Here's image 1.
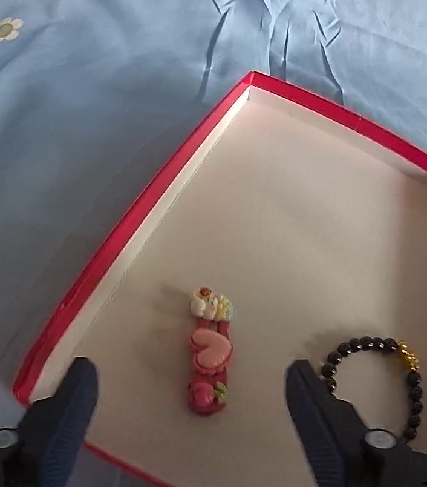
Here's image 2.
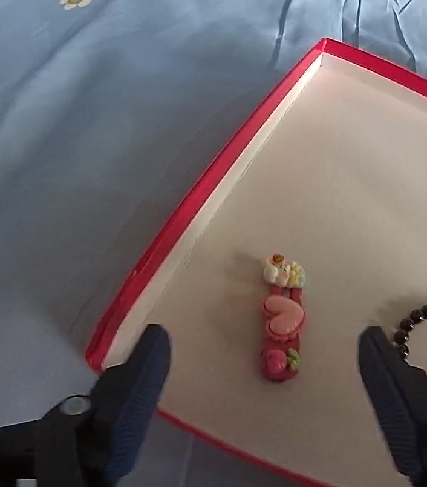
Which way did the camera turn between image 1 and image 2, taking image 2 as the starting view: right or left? right
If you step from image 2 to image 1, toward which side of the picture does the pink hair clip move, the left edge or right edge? left edge
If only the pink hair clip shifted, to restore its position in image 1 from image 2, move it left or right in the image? left
